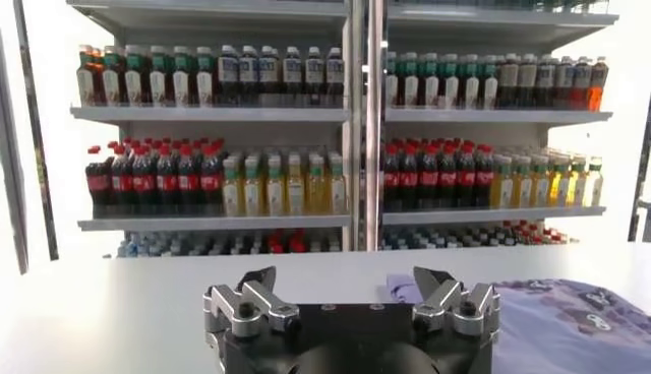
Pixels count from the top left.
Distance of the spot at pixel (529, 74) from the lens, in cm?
Close to 119.4 cm.
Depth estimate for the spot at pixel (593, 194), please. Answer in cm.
That's 125.7 cm.
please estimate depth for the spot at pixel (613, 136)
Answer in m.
It's about 1.303 m away.
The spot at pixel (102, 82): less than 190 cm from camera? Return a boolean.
true
